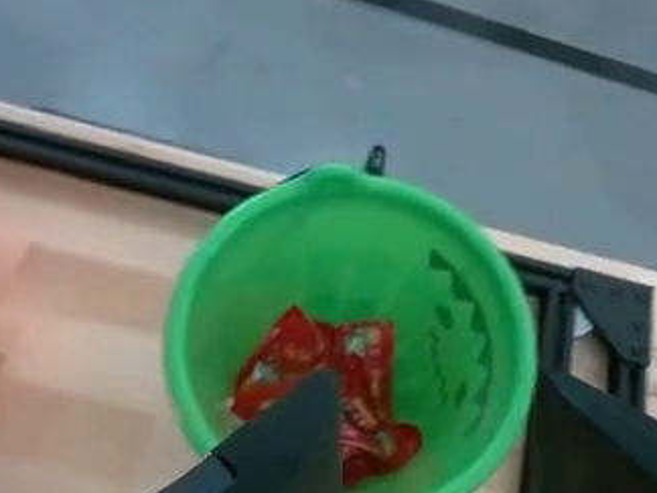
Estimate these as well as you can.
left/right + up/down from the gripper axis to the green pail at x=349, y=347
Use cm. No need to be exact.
Shift 4 cm left and 12 cm down.
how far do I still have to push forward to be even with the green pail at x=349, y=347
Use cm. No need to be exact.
Something like 28 cm.
